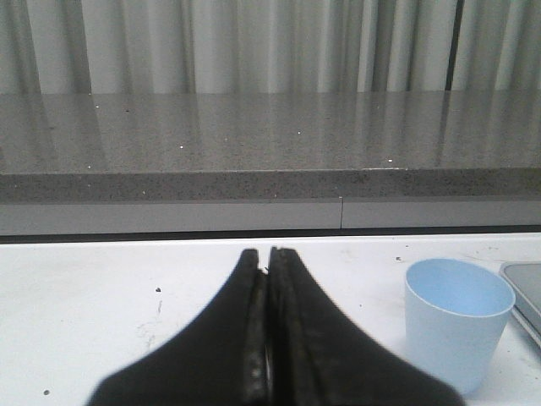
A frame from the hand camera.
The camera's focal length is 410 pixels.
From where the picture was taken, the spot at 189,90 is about 1.110 m away.
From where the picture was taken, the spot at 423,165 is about 0.535 m away.
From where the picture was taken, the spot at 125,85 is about 1.070 m away.
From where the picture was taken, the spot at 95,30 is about 0.978 m away.
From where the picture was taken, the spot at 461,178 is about 0.528 m away.
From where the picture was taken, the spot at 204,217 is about 0.553 m away.
